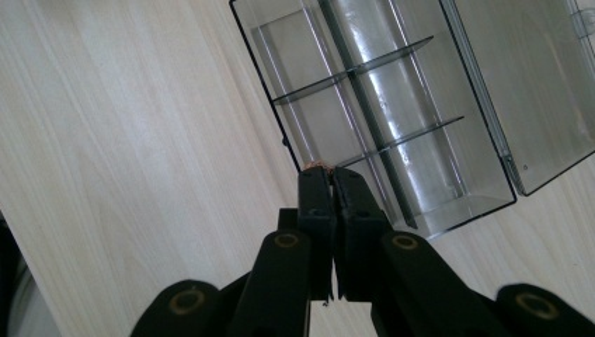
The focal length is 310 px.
Measured point to point, the box at x=392, y=106 and the spot at x=497, y=149 are 3.0 inches apart.
Taking depth into account, the spot at x=194, y=127 and the spot at x=122, y=128 are 2.1 inches apart.
The camera is separated from the box at x=392, y=106 by 9.1 inches.
The depth of the spot at x=569, y=200 is 9.3 inches.
In this photo, of the spot at x=497, y=149 and the spot at x=122, y=128, the one closer to the camera is the spot at x=497, y=149.
The distance from the camera to the spot at x=583, y=222 is 9.4 inches.
